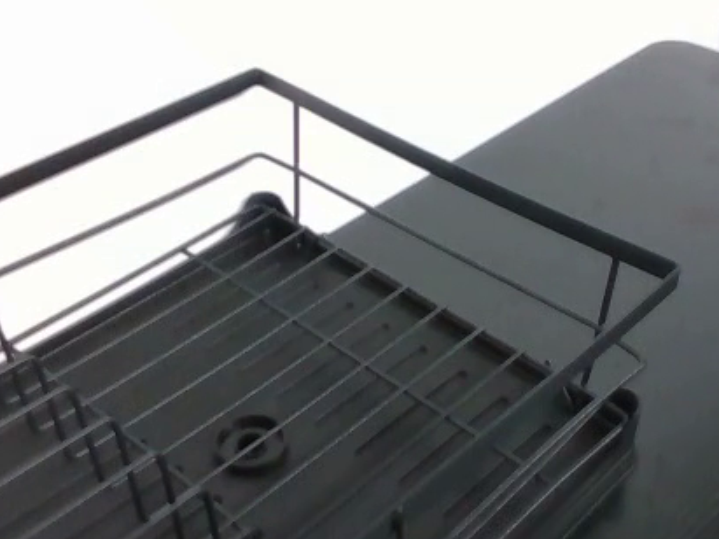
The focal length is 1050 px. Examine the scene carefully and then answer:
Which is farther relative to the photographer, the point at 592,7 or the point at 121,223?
the point at 592,7

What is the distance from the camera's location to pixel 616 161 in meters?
0.852

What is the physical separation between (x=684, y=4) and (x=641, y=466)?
0.653 metres

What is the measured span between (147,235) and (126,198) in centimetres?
3.4

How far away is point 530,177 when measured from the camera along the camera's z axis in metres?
0.829

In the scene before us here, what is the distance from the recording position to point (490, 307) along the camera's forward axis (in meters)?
0.686

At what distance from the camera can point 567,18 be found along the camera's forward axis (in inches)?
36.57

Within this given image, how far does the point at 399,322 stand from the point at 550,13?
380mm

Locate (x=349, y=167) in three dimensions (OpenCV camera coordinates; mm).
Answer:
(-8, -76, 785)

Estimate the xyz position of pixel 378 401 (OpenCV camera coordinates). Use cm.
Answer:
(1.1, 7.5, 59.4)

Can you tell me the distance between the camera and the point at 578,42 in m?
0.960

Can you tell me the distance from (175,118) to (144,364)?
0.150m

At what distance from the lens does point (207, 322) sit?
2.134ft

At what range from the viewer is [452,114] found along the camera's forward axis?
33.89 inches

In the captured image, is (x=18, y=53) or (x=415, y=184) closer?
(x=18, y=53)

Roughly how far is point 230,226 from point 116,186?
10.0cm

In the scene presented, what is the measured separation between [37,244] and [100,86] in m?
0.098

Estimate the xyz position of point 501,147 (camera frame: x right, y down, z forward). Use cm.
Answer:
(11.7, -10.0, 86.8)

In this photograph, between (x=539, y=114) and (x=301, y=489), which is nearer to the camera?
(x=301, y=489)

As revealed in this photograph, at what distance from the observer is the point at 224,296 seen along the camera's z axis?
67.2 cm

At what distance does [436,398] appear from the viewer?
1.963 ft
